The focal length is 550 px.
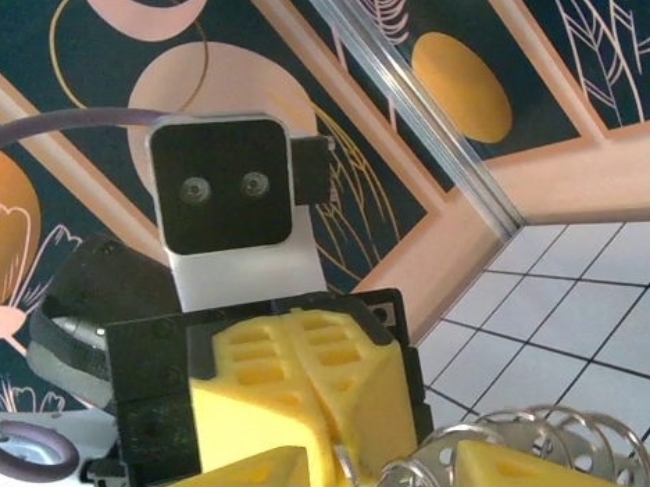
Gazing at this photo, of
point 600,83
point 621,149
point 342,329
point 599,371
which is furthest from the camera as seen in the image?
point 621,149

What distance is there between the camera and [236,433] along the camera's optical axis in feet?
0.374

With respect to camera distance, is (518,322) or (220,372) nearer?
(220,372)

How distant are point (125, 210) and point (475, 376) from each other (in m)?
0.489

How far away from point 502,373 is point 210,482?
1.844 feet

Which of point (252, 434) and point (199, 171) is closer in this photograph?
point (252, 434)

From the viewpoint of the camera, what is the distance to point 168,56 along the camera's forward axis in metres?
0.751

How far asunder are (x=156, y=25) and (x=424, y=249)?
487 millimetres

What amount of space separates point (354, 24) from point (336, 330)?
729 mm

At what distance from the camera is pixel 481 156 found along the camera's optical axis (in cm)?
83.1

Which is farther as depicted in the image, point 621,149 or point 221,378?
point 621,149

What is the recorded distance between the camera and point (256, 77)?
2.567 feet

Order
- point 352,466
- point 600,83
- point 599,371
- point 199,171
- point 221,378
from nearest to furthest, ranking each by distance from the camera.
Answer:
point 352,466
point 221,378
point 199,171
point 599,371
point 600,83

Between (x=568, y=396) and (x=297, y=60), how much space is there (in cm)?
57.3

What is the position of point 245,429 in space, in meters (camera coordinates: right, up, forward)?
(-0.016, -0.038, 0.113)

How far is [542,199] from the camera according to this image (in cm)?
78.7

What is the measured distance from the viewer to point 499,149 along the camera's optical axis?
780 mm

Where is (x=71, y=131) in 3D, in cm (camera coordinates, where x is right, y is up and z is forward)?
(-31.6, 14.0, 71.8)

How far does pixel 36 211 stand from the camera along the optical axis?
0.707m

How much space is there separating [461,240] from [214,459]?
2.598 ft

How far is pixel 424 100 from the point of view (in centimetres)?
82.0

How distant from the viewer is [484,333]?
676 millimetres

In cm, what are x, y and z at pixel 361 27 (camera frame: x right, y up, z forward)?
(5.4, 31.0, 79.7)
